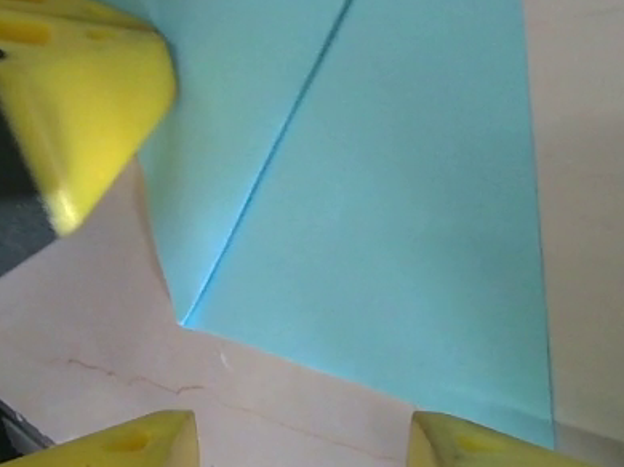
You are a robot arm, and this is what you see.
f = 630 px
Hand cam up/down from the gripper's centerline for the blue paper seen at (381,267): up
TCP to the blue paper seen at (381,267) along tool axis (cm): 3
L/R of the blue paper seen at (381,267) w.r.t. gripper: right
